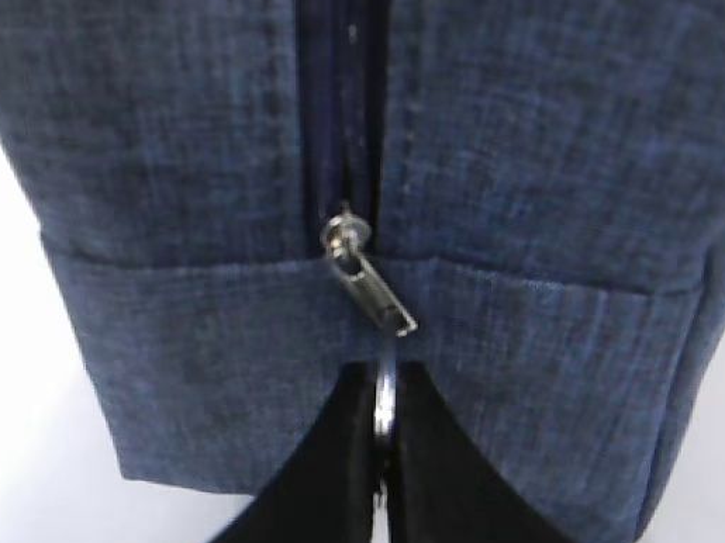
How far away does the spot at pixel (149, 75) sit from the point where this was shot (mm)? 86 mm.
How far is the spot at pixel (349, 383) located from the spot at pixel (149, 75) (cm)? 5.2 cm.
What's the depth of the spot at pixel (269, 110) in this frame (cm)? 9.0 cm.
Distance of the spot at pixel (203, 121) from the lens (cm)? 9.1 cm.
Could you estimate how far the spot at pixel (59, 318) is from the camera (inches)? 9.5 in.
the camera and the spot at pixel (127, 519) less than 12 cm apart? Nope.
